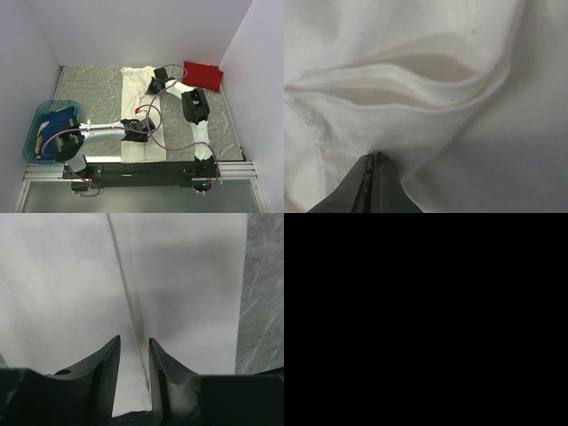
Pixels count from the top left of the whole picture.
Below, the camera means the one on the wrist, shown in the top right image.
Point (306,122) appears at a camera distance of 6.0 in.
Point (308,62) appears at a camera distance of 5.6 in.
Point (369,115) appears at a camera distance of 5.4 in.
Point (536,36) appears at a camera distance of 4.3 in.
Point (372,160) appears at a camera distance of 5.4 in.
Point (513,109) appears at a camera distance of 4.8 in.
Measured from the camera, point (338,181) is 6.2 in away.
